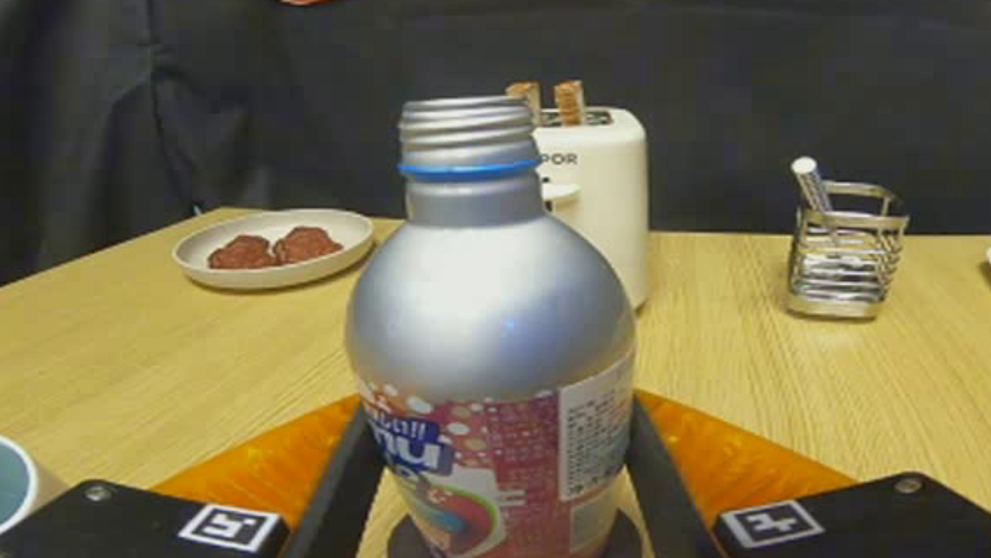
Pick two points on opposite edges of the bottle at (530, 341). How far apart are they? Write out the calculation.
Real size ≈ 5.8 cm
Opposite edges: (346, 341), (633, 341)
Size in the image = 633 − 346 = 287 px
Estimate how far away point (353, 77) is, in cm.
78.5
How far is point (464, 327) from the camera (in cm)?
10.0
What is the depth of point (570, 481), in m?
0.112
